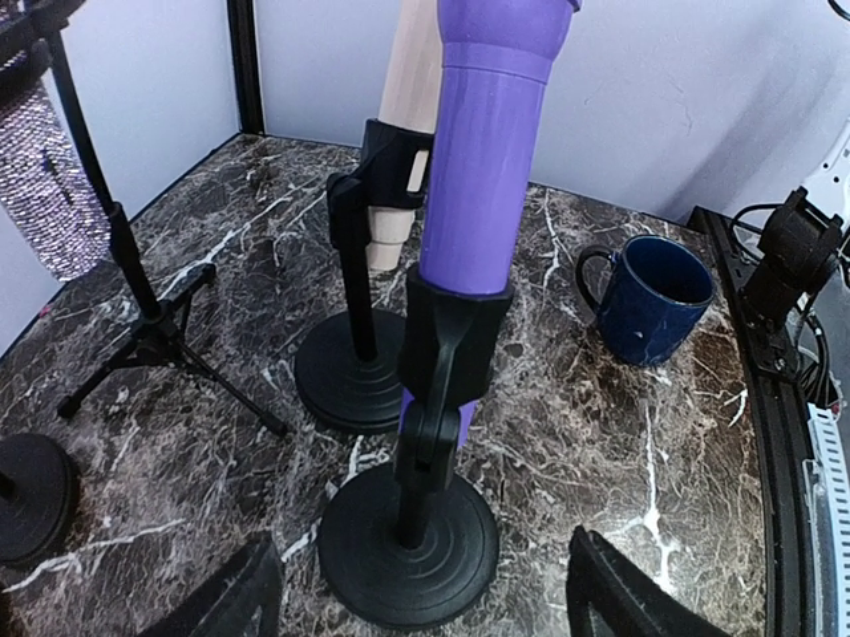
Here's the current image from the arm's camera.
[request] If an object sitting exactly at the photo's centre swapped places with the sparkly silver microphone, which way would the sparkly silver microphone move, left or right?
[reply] Right
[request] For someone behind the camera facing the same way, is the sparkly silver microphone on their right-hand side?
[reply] No
